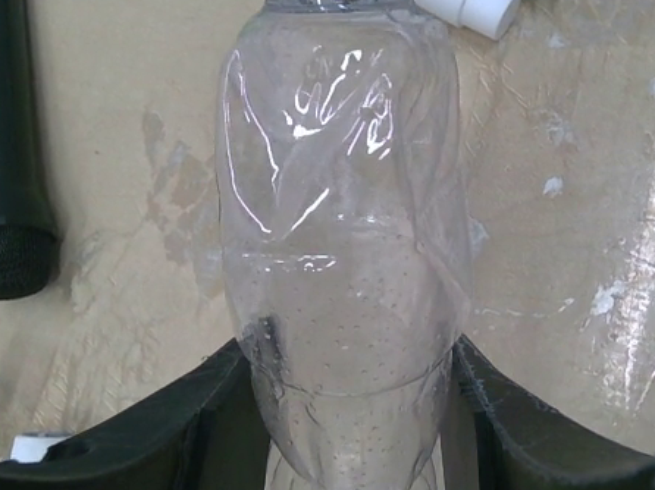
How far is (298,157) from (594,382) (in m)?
0.219

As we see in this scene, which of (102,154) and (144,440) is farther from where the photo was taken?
(102,154)

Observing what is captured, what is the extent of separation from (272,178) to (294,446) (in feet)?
0.161

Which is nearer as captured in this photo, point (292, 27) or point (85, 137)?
point (292, 27)

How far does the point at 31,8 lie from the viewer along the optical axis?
375 mm

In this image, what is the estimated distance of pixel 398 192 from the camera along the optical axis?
0.088 metres

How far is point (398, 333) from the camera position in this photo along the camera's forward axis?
0.093 m

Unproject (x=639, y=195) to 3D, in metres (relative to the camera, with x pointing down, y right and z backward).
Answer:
(-0.023, 0.148, -0.257)

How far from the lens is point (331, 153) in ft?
0.284

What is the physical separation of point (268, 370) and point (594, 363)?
20.2 centimetres

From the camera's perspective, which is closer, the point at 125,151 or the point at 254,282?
the point at 254,282

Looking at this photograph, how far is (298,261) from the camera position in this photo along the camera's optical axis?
0.293 ft

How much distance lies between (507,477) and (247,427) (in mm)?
60

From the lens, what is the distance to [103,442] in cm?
8.0

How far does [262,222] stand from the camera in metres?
0.090

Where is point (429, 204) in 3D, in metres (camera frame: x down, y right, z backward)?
(-0.007, 0.017, -0.093)

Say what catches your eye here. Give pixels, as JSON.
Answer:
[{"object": "crumpled clear plastic bottle", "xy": [341, 178]}]

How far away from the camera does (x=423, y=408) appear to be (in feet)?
0.335
